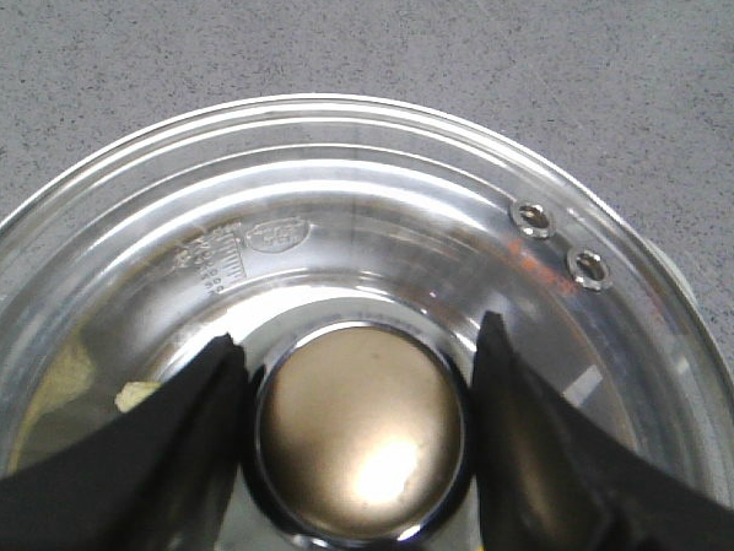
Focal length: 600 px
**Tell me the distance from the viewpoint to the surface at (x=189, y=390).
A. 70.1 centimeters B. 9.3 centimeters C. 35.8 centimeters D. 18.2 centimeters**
B

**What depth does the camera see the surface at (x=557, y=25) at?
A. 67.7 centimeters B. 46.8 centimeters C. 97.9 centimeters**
B

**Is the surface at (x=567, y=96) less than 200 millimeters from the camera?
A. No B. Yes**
A

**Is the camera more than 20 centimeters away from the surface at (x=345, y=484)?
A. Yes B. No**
B

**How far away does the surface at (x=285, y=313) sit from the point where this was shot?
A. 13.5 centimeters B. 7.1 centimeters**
A

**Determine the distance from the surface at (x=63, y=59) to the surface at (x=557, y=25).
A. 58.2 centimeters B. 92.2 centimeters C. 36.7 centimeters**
C

